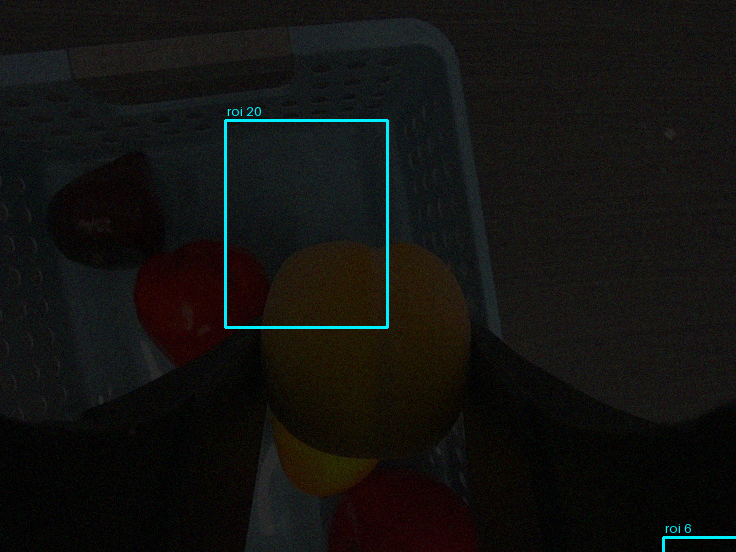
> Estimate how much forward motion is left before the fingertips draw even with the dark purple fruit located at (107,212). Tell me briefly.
2.5 in more.
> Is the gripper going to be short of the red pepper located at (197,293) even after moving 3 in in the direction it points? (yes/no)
no
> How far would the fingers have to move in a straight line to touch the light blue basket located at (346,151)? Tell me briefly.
5.4 in in a straight line.
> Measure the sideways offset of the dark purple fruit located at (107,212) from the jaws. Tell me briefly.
4.4 in left, more or less.
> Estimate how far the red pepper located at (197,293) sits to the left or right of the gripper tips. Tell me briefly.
Around 2.8 in left.
